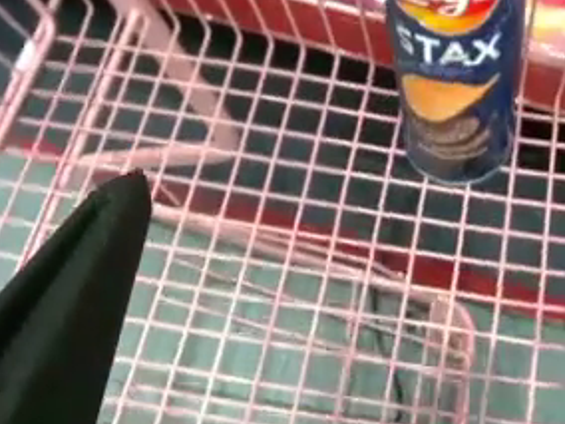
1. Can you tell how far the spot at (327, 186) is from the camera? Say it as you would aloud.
nine hundred seventy-three millimetres
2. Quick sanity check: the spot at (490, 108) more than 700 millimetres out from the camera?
no
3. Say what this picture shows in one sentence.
A dark blue canister labeled STAX stands on a pink wire rack, with a dark pointed object reaching in from the left.
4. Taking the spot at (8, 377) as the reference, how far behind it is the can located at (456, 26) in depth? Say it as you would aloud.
one hundred eighty-four millimetres
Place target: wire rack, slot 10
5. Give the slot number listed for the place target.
The place target is slot 10.
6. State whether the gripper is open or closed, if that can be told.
Can't tell; only one finger seems visible
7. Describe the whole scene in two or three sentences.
The view looks down at a pink wire grid, with a dark blue STAX canister with pictures of chips on it near the top right. A dark, blurry pointed shape, likely part of the gripper, comes in from the lower left. Through the grid, a pale green surface, a red strip and more pink metal framing are visible.
